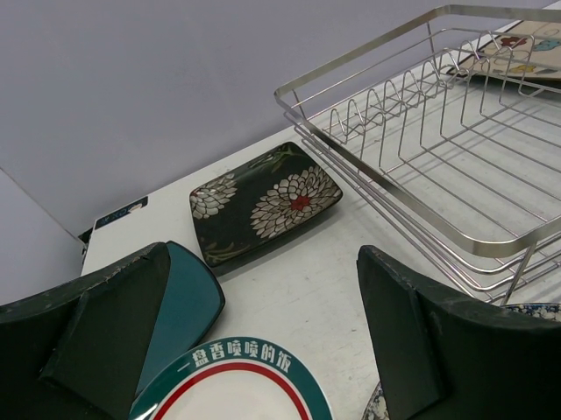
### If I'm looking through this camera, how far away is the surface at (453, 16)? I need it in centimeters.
approx. 63 cm

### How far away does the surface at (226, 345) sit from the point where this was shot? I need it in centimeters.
approx. 33 cm

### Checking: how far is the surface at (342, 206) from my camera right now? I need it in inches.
approx. 18 in

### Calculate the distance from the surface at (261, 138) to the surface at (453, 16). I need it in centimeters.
approx. 42 cm

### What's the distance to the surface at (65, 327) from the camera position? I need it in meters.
approx. 0.08 m

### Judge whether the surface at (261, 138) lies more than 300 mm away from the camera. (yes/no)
yes

